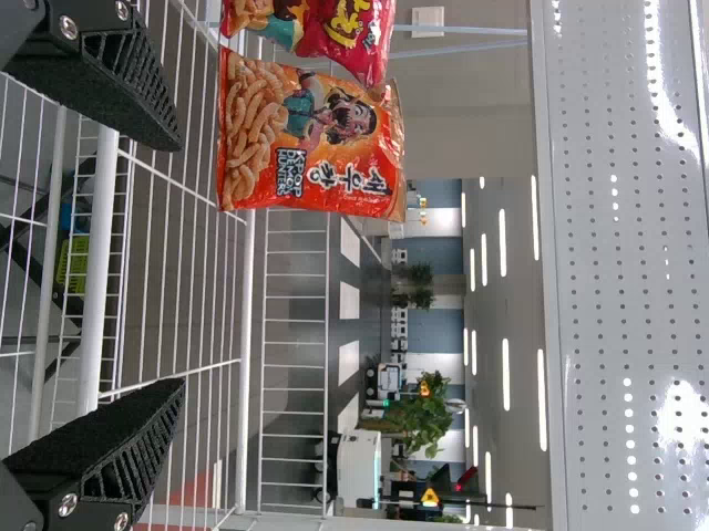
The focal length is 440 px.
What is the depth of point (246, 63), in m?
0.452
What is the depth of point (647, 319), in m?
0.464
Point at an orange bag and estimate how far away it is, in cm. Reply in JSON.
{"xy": [309, 144], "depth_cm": 46.1}
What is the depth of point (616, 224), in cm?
48.0
